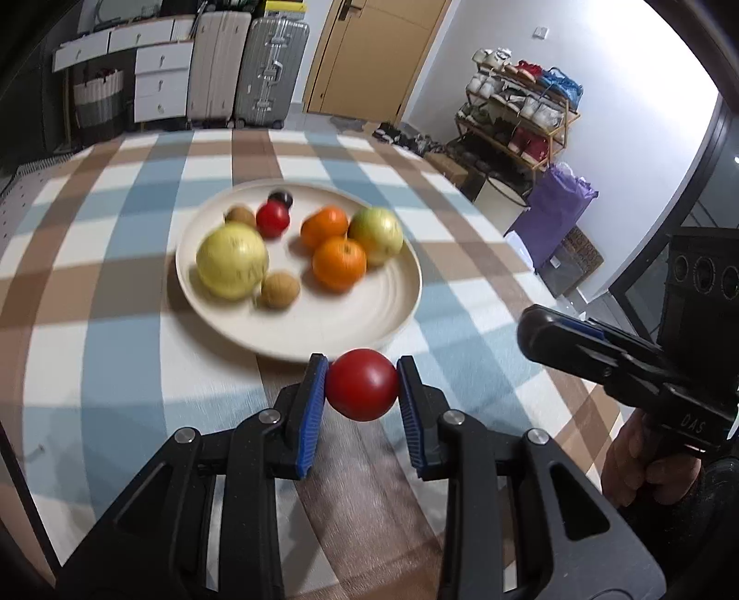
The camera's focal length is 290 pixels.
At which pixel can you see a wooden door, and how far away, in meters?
column 369, row 56, 1.97 m
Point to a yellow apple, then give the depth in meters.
column 232, row 261, 0.17 m
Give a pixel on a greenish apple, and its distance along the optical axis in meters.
column 376, row 234, 0.25 m
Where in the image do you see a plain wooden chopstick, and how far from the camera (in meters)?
no plain wooden chopstick in this image
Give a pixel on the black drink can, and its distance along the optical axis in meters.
black drink can not visible
